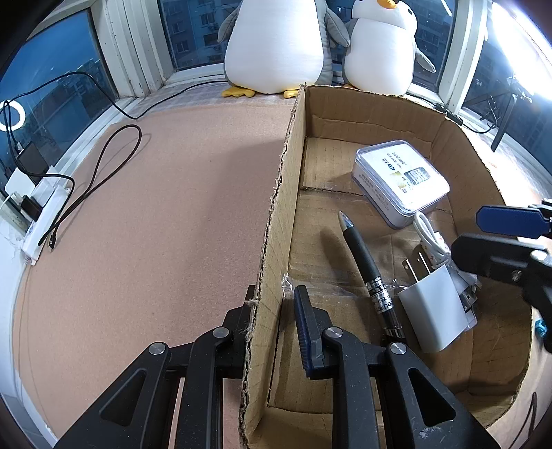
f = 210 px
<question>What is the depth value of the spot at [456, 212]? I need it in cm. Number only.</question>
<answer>14.8</answer>
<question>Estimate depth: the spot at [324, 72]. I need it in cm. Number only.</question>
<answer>25.7</answer>
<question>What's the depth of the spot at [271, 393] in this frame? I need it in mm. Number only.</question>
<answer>101</answer>
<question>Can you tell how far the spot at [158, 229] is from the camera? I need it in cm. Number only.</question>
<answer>16.6</answer>
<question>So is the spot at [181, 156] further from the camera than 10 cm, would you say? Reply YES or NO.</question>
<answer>YES</answer>
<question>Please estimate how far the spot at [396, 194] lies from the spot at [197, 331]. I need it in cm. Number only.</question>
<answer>16.8</answer>
